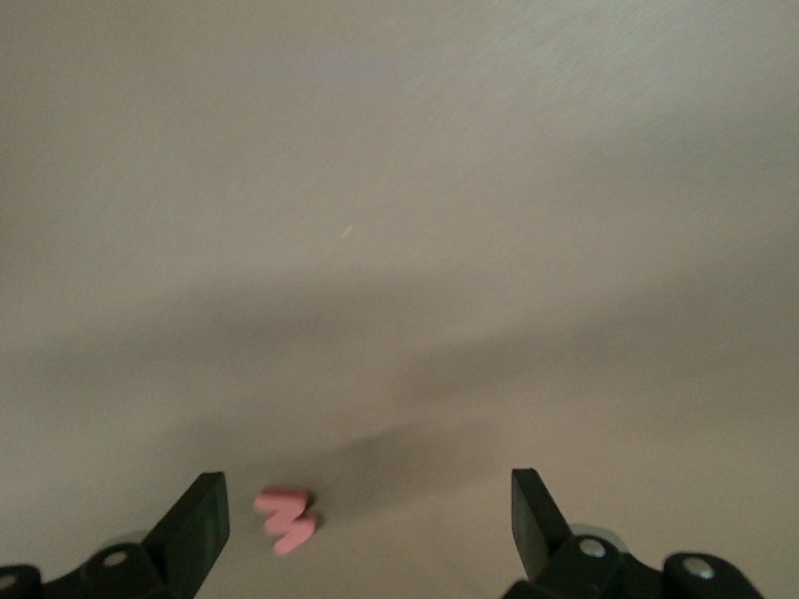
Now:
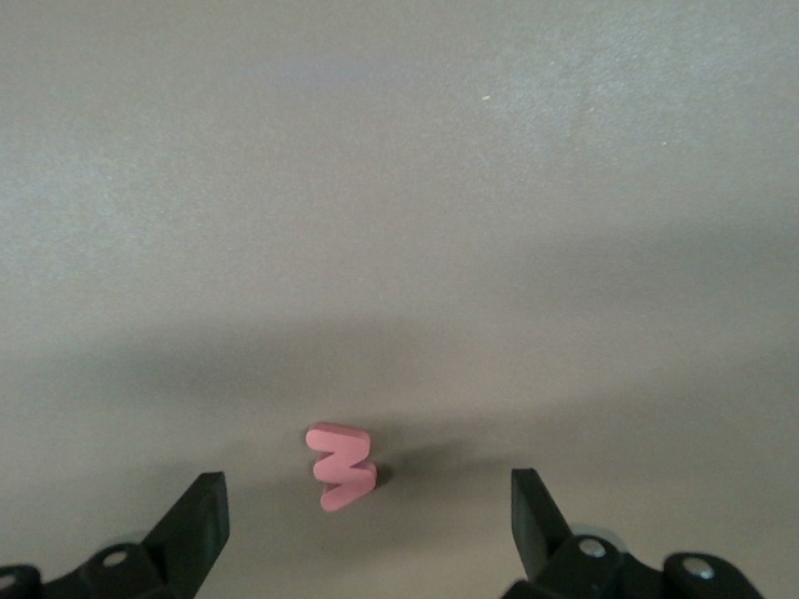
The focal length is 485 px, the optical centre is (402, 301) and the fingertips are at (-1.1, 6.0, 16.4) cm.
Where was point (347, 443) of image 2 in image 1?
[289, 503]
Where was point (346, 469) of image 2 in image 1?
[289, 523]
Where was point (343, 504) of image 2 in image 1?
[291, 549]
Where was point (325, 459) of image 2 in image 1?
[272, 517]
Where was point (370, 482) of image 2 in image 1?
[310, 528]
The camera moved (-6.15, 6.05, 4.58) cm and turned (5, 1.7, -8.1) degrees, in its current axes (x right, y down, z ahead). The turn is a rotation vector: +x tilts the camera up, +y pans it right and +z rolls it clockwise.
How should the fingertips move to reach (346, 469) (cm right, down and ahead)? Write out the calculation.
Match in image 1: (289, 523)
Lens distortion: small
With the camera's turn undone = (289, 523) rotated by (-5, -1.7, 8.1) degrees = (233, 558)
Shift in x = 233 - 346 = -113 px
Pixels from centre = 233 - 402 = -169 px
Depth = (focal length * move right - pixels from centre * move ahead) / shift = (485 * (-6.15) - (-169) * 4.58) / (-113) = (-2982.75 - (-774.02)) / (-113) = -2208.73 / (-113) = 19.5 cm
Right of the camera = (x - centre x) * depth / focal length = (346 - 402) * 19.5 / 485 = -2.3 cm
Down from the camera = (y - centre y) * depth / focal length = (469 - 301) * 19.5 / 485 = 6.8 cm
From the fingertips = (right, down, depth) - fingertips = (-2.3, 6.8, 19.5) - (-1.1, 6.0, 16.4) = (-1.2, 0.8, 3.1) cm
If I closed now, would that point be between the fingertips? no
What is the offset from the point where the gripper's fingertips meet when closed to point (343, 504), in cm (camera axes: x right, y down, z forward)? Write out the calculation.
Match in image 1: (291, 549)
Lens distortion: small
With the camera's turn undone = (291, 549) rotated by (-5, -1.7, 8.1) degrees = (231, 587)
Shift in x = 231 - 343 = -112 px
Pixels from centre = 231 - 402 = -171 px
Depth = (focal length * move right - pixels from centre * move ahead) / shift = (485 * (-6.15) - (-171) * 4.58) / (-112) = (-2982.75 - (-783.18)) / (-112) = -2199.57 / (-112) = 19.6 cm
Right of the camera = (x - centre x) * depth / focal length = (343 - 402) * 19.6 / 485 = -2.4 cm
Down from the camera = (y - centre y) * depth / focal length = (504 - 301) * 19.6 / 485 = 8.2 cm
From the fingertips = (right, down, depth) - fingertips = (-2.4, 8.2, 19.6) - (-1.1, 6.0, 16.4) = (-1.3, 2.2, 3.2) cm
If I closed now, would that point be between the fingertips? no
